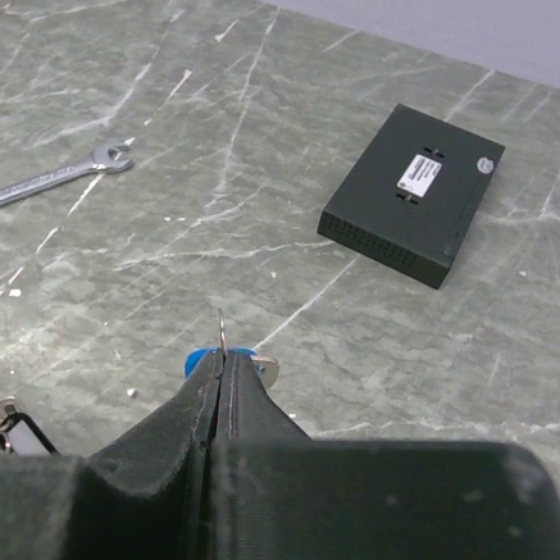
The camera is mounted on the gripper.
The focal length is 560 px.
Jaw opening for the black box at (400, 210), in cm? 9.8 cm
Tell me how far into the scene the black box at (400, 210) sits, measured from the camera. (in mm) 415 mm
